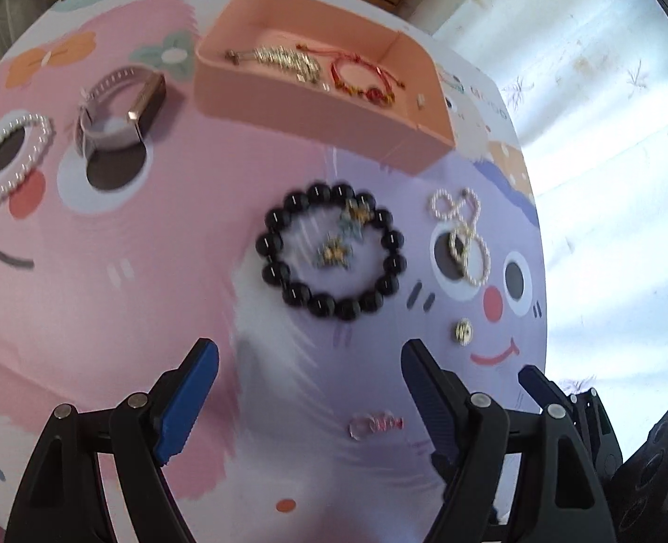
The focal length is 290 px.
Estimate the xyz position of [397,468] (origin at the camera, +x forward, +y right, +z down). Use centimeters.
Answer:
(16.8, 4.8, 14.0)

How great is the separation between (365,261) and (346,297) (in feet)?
0.10

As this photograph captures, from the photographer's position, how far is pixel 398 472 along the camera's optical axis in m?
0.17

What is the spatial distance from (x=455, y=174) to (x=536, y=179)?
0.632ft

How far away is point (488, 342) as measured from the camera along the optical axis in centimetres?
22.3

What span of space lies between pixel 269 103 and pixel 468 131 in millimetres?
237

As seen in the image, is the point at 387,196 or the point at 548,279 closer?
the point at 387,196

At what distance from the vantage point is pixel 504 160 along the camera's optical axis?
30.0 cm

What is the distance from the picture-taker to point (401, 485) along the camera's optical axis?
167 mm

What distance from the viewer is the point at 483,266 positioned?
0.772ft

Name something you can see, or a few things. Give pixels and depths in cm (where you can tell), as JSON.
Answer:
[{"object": "pink tray", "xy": [319, 111], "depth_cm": 15.6}, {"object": "black bead bracelet", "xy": [331, 251]}]

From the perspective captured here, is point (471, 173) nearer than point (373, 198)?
No

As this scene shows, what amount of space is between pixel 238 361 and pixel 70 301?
0.10 m

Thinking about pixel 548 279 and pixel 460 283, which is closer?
pixel 460 283

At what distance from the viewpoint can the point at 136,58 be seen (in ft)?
0.45

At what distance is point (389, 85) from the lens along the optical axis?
223 mm

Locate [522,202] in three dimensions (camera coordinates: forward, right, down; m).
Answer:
(0.297, 0.237, -0.082)

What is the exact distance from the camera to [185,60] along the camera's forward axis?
15.5cm
